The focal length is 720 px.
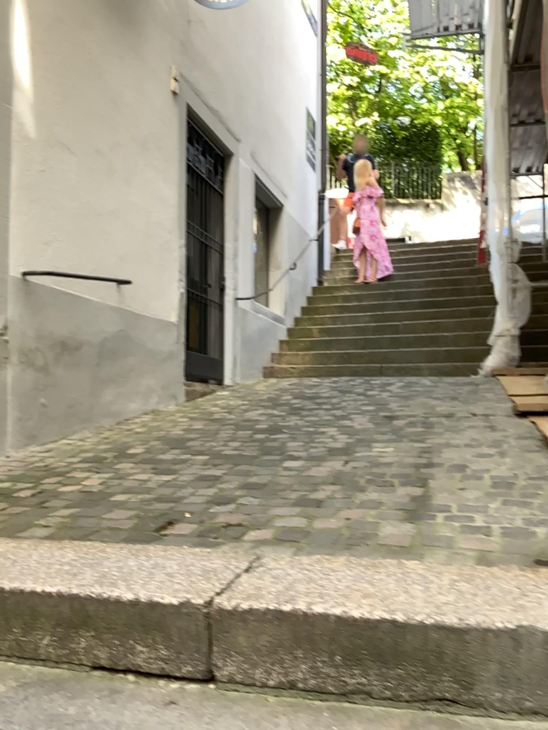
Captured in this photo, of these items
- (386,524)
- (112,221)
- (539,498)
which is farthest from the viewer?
(112,221)

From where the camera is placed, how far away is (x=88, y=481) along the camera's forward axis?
2.75 m

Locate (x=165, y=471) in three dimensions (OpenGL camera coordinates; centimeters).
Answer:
(-44, -43, -290)

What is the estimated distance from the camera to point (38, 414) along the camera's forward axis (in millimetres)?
3660

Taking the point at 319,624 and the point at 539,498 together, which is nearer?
the point at 319,624

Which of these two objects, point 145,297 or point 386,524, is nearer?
point 386,524

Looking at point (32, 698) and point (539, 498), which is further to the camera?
point (539, 498)

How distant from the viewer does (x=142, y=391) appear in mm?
4712

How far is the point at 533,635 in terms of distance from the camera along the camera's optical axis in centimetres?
127

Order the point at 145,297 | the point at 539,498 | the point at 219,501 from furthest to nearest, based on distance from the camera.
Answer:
the point at 145,297
the point at 219,501
the point at 539,498

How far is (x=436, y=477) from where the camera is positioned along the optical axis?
8.33ft

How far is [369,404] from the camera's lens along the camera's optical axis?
4.61 metres

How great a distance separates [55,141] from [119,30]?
1129mm

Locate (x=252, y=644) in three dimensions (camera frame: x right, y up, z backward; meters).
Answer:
(-0.04, -0.56, -1.43)

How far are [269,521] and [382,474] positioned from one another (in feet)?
2.24

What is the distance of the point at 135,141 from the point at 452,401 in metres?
2.62

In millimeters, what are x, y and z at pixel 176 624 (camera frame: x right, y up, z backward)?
(-203, -537, -1483)

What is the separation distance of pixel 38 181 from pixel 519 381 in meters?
3.32

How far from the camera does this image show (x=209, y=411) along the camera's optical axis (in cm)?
463

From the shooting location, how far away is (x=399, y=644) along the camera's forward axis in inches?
52.7

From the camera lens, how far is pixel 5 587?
1.65m

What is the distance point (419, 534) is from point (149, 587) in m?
0.73

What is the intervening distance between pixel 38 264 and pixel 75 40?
1.35 meters
